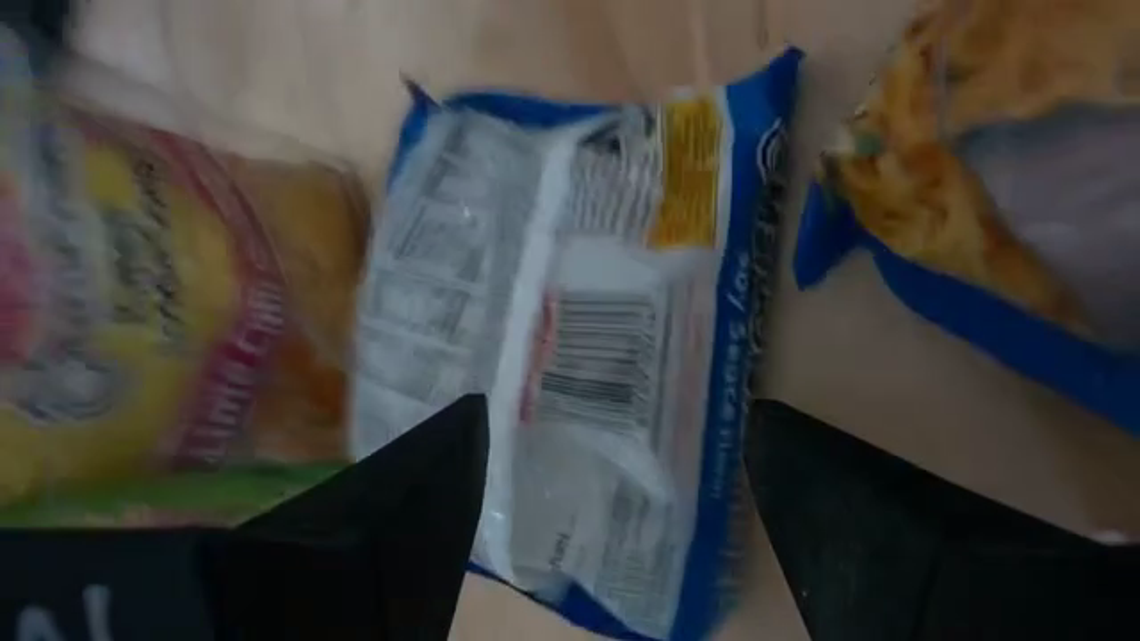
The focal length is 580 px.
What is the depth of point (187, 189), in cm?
17.9
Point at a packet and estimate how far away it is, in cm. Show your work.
Position in the image: (563, 287)
Edges: (525, 592), (589, 106)
Apparent size = sqrt((589 - 525)^2 + (592 - 106)^2) = 490 px
Real size ≈ 11.7 cm
Distance = focal length * real size / apparent size = 580 * 11.7 / 490 = 13.8 cm
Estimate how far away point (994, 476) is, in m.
0.113
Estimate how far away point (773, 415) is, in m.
0.098
